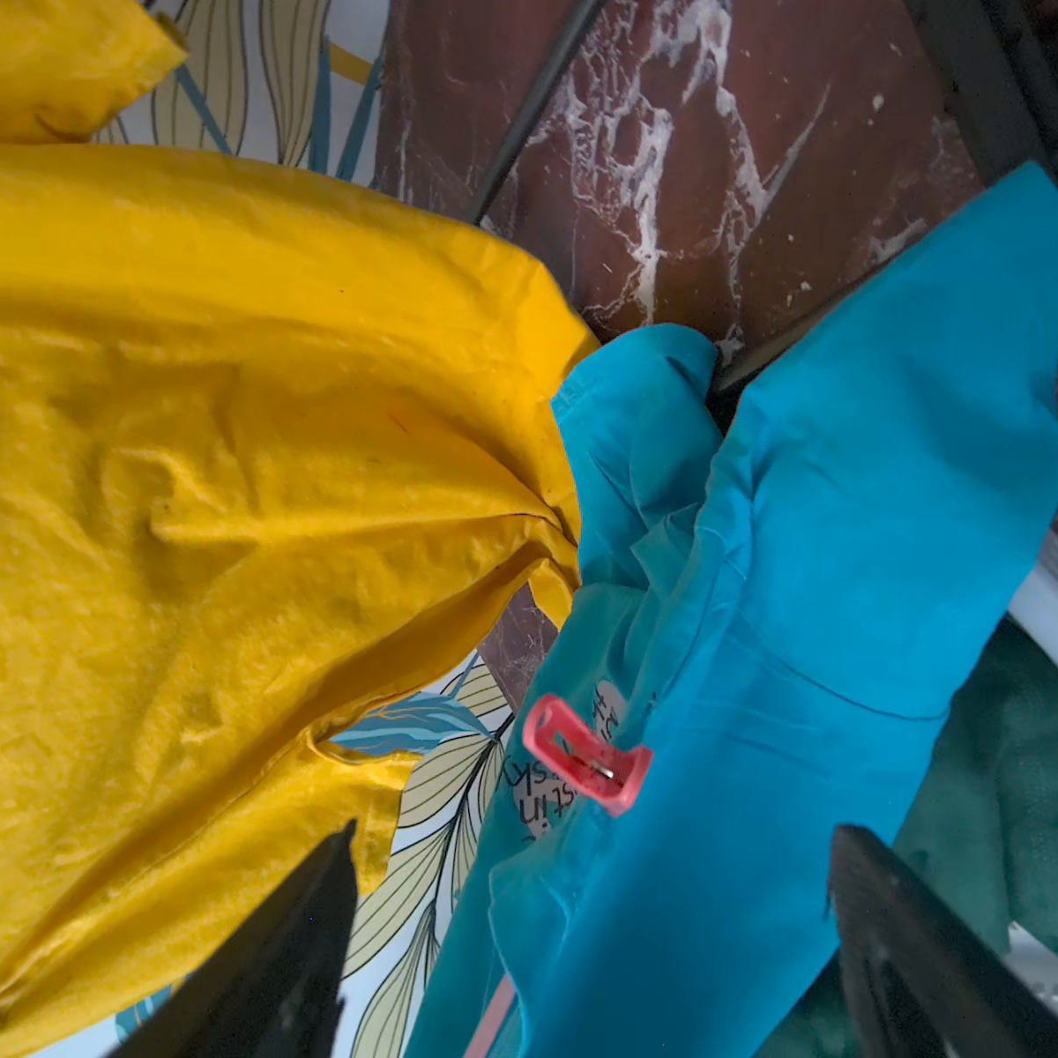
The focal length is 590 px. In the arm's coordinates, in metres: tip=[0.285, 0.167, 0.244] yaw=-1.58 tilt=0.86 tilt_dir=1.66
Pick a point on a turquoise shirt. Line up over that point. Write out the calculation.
Turquoise shirt: pixel (860, 514)
Where the gripper would land: (941, 555)
Error right in the image ≈ -0.022 m
Error up in the image ≈ 0.005 m
Image right, in the arm's axes = (cos(yaw), sin(yaw)) = (cos(-1.58), sin(-1.58)) = (-0.009, -1.000)
Image up, in the arm's axes = (-sin(yaw), cos(yaw)) = (1.000, -0.009)
Move = error right × image right + error up × image up = -0.022 × (-0.009, -1.000) + 0.005 × (1.000, -0.009) = (0.005, 0.022) m
New position = tip + move = (0.285, 0.167) + (0.005, 0.022) = (0.290, 0.189) m
Distance to move = √(0.005² + 0.022²) = 0.023 m
Lined up already (within 0.02 m)? 0.023 ≥ 0.02, so no
